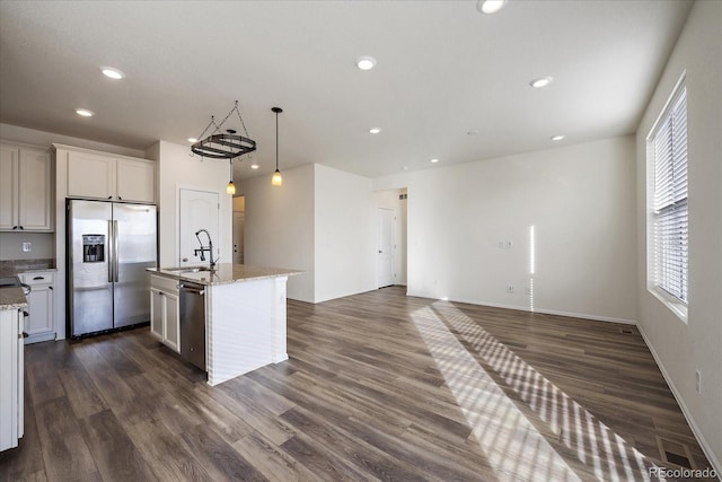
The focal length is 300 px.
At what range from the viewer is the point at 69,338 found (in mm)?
3939

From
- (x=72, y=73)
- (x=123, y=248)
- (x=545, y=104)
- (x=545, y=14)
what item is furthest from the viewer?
(x=123, y=248)

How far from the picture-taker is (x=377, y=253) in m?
7.61

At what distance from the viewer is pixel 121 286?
421 centimetres

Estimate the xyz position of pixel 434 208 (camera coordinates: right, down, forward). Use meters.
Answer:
(1.58, -0.70, 6.44)

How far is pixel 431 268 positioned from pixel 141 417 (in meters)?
5.38

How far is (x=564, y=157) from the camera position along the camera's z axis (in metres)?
4.96

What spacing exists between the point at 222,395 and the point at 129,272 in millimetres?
2919

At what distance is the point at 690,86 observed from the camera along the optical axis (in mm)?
2078

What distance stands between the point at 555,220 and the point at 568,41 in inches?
135

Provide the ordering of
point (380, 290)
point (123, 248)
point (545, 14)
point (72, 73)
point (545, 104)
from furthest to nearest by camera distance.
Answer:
point (380, 290) → point (123, 248) → point (545, 104) → point (72, 73) → point (545, 14)

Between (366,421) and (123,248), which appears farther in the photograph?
(123,248)

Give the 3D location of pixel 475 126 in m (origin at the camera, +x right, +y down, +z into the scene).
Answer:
(1.55, -1.54, 4.08)

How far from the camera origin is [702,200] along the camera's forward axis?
1873mm

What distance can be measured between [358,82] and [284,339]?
2700 mm

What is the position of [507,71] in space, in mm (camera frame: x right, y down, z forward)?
(1323, -1532, 2730)

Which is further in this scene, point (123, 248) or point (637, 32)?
point (123, 248)

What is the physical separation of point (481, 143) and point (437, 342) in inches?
124

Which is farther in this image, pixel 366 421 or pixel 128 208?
pixel 128 208

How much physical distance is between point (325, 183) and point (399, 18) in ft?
13.8

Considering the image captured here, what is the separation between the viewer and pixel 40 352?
3.40 meters

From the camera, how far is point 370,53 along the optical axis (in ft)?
8.07

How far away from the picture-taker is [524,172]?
211 inches
